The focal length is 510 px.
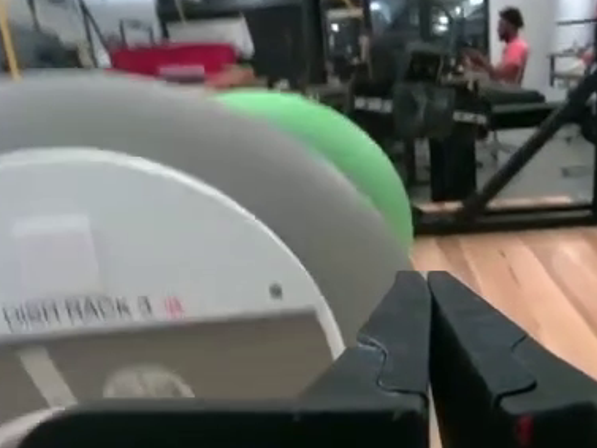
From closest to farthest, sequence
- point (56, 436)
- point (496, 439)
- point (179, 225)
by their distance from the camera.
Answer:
point (56, 436), point (496, 439), point (179, 225)

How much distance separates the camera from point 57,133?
0.184 m

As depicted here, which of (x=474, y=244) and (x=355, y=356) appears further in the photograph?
(x=474, y=244)

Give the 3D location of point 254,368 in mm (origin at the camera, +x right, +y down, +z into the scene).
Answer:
(-16, 56, 206)

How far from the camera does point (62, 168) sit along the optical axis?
0.591ft

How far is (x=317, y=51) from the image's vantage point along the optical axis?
1.227 meters

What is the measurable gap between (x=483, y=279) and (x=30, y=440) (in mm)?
609

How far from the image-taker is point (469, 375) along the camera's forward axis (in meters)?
0.072

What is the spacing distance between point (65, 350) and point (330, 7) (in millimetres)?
1159

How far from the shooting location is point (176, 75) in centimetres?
268.2

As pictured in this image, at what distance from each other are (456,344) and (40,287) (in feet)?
0.518

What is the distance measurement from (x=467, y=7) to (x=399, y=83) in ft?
14.298

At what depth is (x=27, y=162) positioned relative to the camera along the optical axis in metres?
0.181

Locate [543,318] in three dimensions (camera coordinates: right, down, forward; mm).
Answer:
(247, 97, 488)

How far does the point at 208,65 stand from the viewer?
2818 millimetres

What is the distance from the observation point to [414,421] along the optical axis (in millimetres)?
35

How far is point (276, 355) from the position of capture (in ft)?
0.655

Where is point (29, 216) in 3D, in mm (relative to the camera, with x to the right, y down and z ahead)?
(-87, -3, 185)

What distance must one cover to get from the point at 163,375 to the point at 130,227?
2.87 inches

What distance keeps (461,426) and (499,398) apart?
22 mm

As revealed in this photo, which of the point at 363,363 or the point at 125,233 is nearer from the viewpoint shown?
the point at 363,363

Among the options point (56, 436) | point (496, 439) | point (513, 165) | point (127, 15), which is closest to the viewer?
point (56, 436)

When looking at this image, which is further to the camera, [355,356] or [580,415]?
[355,356]
